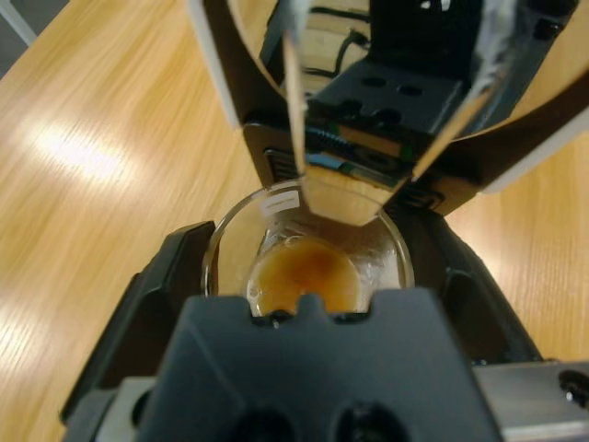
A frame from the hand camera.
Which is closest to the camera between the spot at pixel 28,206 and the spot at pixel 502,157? spot at pixel 502,157
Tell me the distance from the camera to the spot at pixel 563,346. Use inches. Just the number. 7.3
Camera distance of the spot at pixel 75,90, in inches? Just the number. 9.8
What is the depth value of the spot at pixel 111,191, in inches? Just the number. 8.6
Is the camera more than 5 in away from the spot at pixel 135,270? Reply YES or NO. YES
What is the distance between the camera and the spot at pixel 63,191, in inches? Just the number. 8.6
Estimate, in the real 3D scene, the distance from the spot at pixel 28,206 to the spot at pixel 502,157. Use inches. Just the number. 12.1
